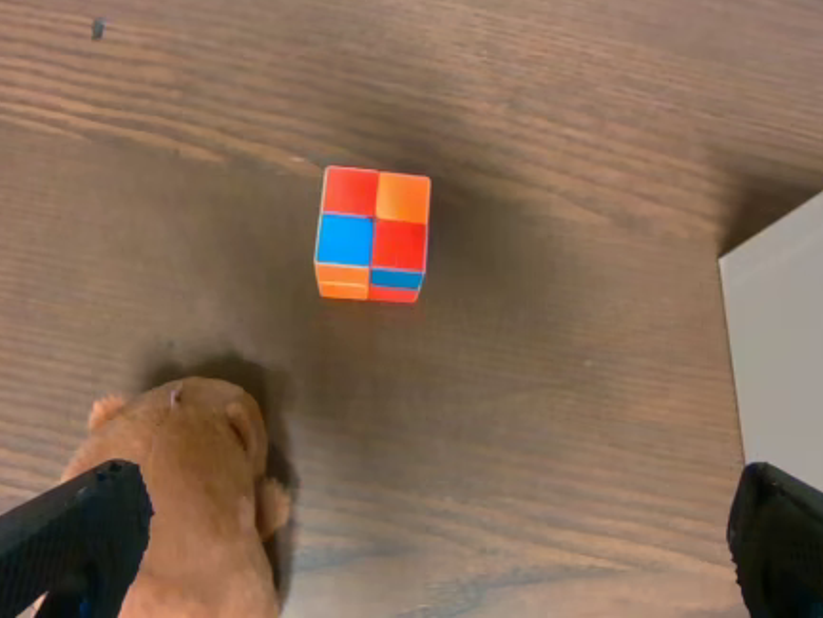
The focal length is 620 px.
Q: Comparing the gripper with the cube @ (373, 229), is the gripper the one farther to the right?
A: Yes
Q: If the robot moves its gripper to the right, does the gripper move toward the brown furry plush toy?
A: No
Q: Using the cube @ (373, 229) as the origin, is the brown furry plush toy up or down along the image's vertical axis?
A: down
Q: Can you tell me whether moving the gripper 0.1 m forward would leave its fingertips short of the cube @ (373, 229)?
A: Yes
